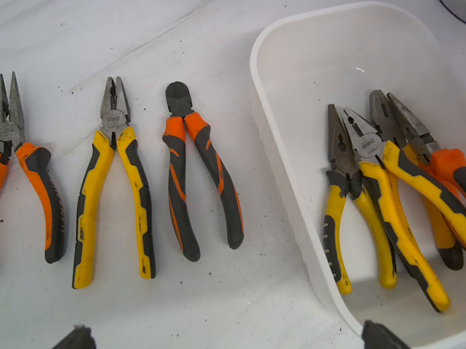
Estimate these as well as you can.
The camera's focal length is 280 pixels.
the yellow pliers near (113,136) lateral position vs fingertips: left by 10 cm
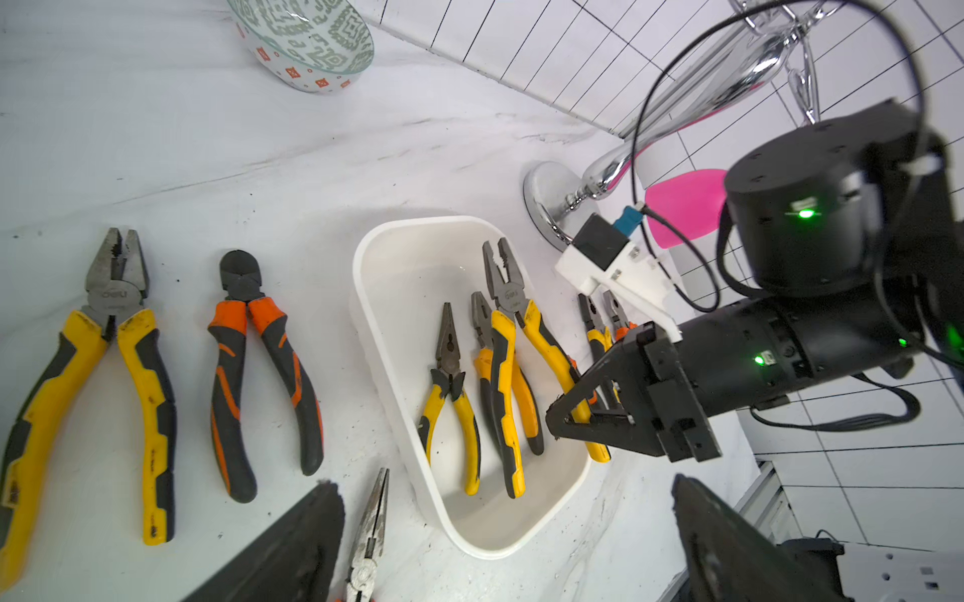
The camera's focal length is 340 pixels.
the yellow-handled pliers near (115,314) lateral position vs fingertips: left by 22 cm
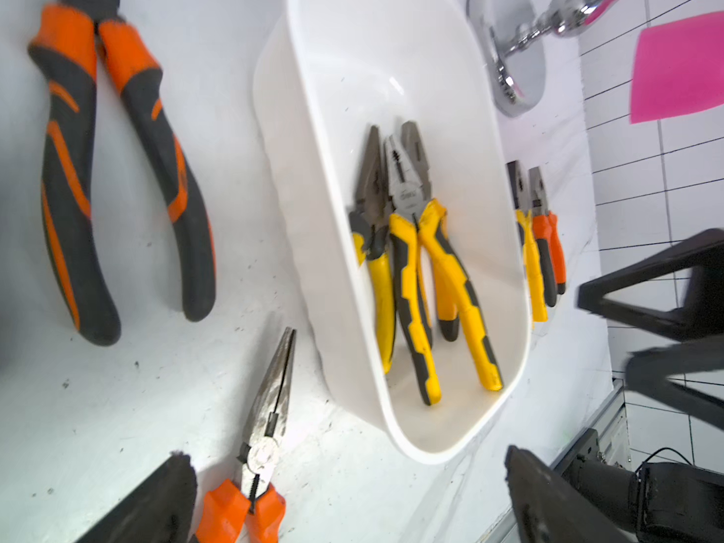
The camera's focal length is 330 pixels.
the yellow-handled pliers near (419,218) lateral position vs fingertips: right by 5 cm
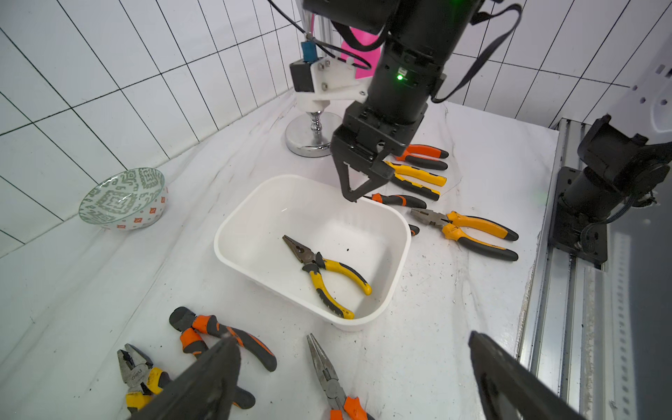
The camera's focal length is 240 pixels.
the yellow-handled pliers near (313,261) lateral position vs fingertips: left by 5 cm
